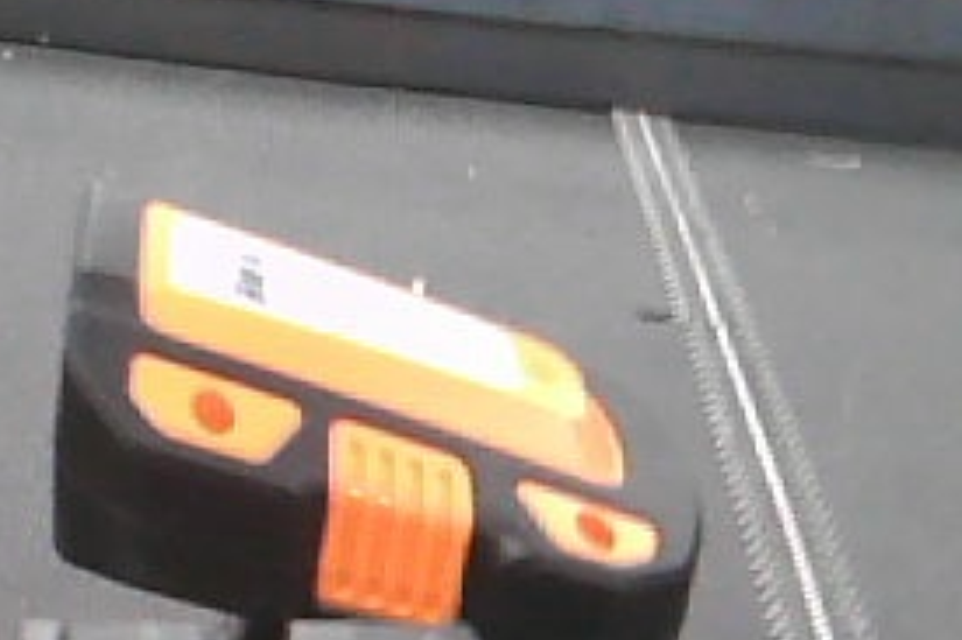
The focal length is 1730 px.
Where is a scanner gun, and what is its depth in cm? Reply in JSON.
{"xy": [369, 463], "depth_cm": 23.7}
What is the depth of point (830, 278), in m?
0.69
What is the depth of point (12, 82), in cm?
80.5
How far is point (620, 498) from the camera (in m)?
0.25
